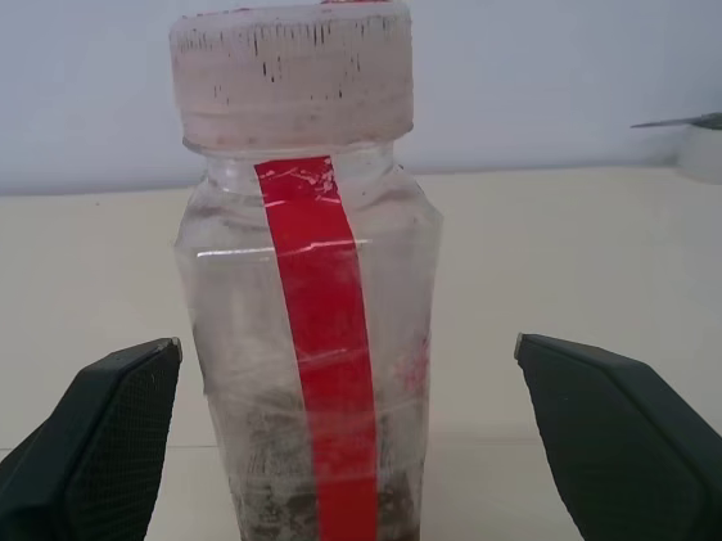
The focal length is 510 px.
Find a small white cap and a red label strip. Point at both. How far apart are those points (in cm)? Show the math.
Small white cap: pixel (292, 76), depth ≈ 6.8 cm
Red label strip: pixel (315, 244), depth ≈ 7.5 cm
Difference across the image ≈ 2.2 cm
Depth difference = 7.5 − 6.8 = 0.7 cm
Total distance = √(difference across the image² + depth difference²) = √(2.2² + 0.7²) = 2.3 cm
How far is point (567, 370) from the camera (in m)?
0.083
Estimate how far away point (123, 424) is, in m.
0.071
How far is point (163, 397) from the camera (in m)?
0.087
